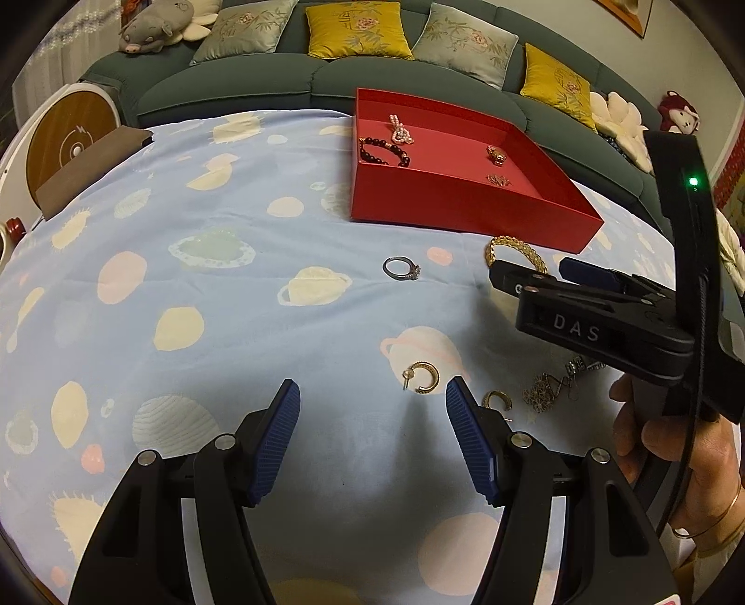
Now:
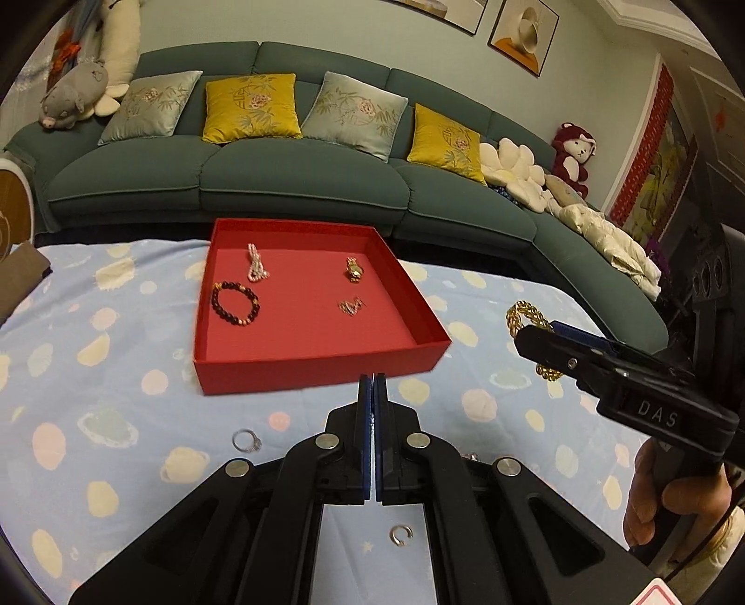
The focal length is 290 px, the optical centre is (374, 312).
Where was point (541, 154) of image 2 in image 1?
[648, 117]
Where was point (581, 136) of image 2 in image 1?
[685, 108]
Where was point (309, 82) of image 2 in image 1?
[415, 11]
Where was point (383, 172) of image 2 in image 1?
[500, 98]
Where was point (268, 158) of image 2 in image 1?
[383, 71]
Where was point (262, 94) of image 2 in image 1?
[369, 17]
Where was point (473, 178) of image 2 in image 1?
[584, 123]
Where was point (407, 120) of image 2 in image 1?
[518, 57]
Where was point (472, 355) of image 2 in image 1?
[608, 254]
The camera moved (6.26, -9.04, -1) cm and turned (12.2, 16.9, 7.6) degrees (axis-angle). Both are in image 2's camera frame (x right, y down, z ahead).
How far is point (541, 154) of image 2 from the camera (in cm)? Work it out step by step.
Same point in image 1: (648, 117)
Lens distortion: too large to triangulate
Depth by eye ≈ 159.0 cm
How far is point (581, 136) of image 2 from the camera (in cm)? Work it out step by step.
Same point in image 1: (685, 108)
Lens distortion: too large to triangulate
Depth by eye ≈ 143.7 cm
